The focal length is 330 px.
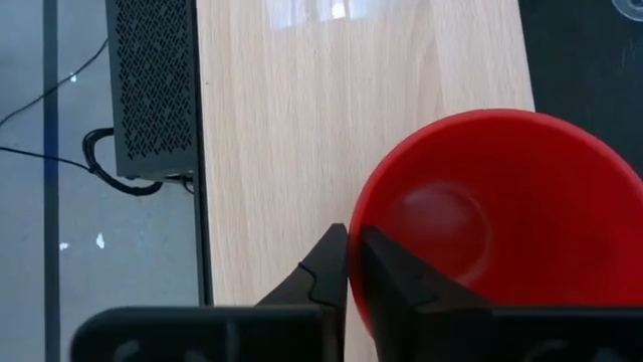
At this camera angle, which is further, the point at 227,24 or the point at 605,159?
the point at 227,24

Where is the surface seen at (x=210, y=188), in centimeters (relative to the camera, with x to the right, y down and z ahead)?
(-7.1, 0.3, 20.3)

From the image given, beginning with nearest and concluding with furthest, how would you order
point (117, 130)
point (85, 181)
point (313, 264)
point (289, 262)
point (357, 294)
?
point (313, 264) < point (357, 294) < point (289, 262) < point (117, 130) < point (85, 181)

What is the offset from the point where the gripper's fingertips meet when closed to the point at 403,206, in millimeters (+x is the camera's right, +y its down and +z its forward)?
(28, -8, 46)

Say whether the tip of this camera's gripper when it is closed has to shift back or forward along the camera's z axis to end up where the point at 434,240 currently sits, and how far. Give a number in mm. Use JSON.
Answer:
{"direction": "forward", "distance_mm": 47}

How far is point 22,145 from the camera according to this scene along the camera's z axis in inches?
54.85

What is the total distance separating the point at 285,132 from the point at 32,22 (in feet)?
6.205

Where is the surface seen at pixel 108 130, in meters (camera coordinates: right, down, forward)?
(-0.746, -0.187, 1.112)

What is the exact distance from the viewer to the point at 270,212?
19.7 cm

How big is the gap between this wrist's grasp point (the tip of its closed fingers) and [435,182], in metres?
0.062

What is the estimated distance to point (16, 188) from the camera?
1385 mm

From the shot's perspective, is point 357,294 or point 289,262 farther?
point 289,262

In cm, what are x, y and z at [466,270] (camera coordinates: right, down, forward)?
(6.8, 4.1, 15.3)

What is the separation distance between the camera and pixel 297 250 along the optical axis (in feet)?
0.632

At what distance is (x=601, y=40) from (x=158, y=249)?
1.390m

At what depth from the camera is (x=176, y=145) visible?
68.2 centimetres

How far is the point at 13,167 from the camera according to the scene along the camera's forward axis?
4.571 ft

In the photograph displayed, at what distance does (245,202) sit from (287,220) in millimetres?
29

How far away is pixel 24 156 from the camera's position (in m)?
1.390

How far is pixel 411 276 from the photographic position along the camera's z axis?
6.9cm

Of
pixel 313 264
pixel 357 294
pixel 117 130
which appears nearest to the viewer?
pixel 313 264

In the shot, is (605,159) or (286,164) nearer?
(605,159)

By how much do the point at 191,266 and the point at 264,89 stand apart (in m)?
1.211

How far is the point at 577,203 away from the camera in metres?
0.110

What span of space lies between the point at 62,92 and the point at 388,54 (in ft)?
5.544

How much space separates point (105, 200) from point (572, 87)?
152.3 centimetres

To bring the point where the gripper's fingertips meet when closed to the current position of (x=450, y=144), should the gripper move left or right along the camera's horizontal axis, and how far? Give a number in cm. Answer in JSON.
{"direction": "right", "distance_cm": 3.5}
